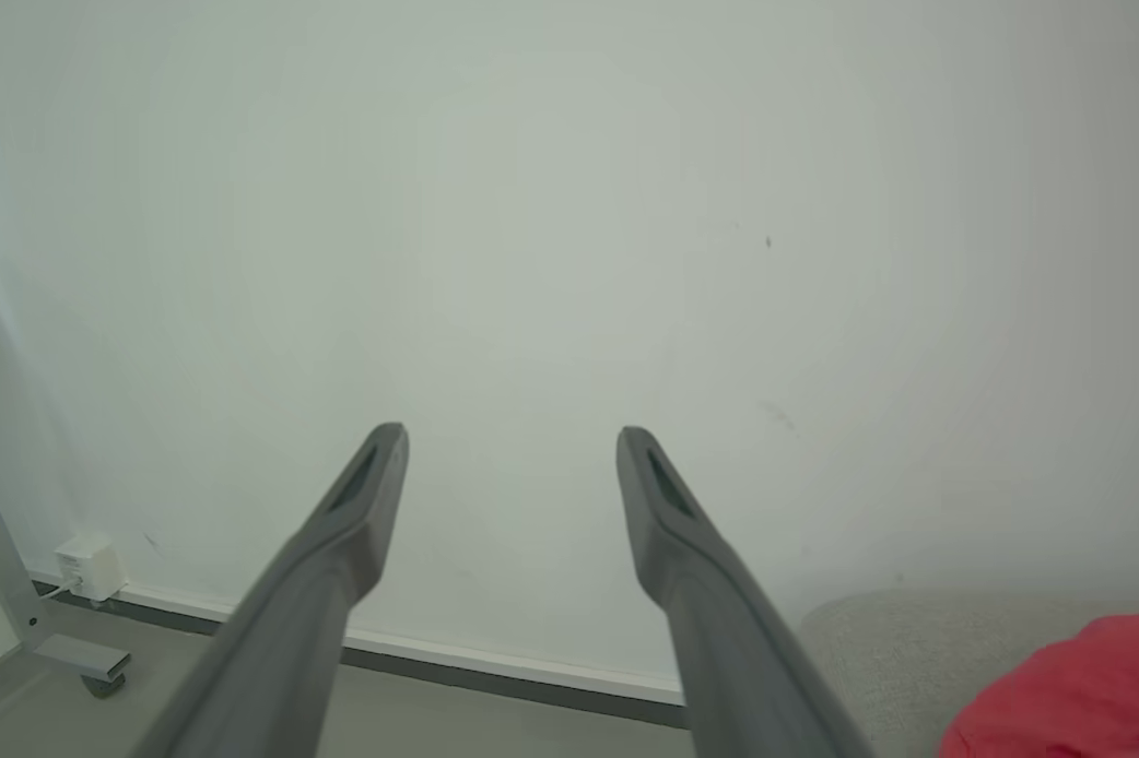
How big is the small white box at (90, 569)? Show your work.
Real span: about 11.5 cm
Opposite edges: (76, 537), (104, 599)
Span in pixels = sqrt((104 - 76)^2 + (599 - 537)^2) = 68 px
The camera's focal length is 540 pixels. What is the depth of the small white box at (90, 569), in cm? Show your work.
Distance from the camera = focal length * real span / span in pixels = 540 * 11.5 / 68 = 91.3 cm
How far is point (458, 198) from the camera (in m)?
0.523
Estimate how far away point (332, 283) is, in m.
0.596
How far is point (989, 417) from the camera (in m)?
0.453
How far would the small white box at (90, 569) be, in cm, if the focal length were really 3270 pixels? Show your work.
Distance from the camera = focal length * real span / span in pixels = 3270 * 11.5 / 68 = 553.0 cm
